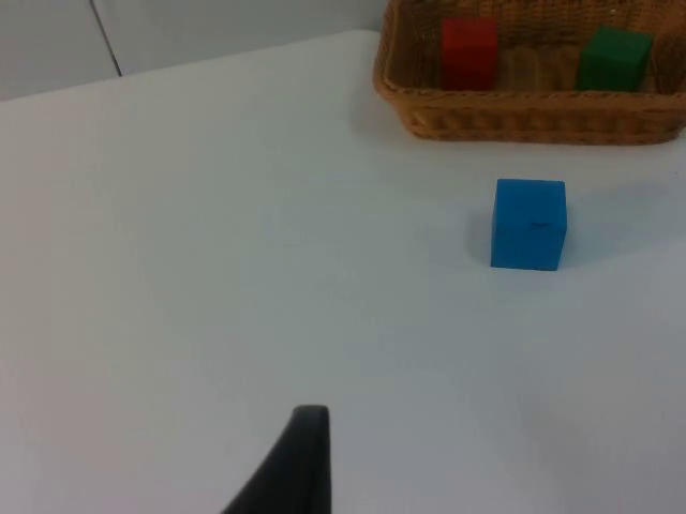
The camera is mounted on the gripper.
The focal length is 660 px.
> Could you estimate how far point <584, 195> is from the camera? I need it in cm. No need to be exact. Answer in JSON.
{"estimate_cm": 55}
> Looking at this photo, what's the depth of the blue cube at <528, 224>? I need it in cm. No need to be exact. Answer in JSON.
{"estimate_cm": 47}
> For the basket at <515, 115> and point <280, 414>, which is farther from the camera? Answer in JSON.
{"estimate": "basket at <515, 115>"}
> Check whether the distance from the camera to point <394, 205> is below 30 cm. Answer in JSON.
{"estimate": false}
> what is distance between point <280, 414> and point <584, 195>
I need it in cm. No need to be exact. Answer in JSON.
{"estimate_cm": 31}
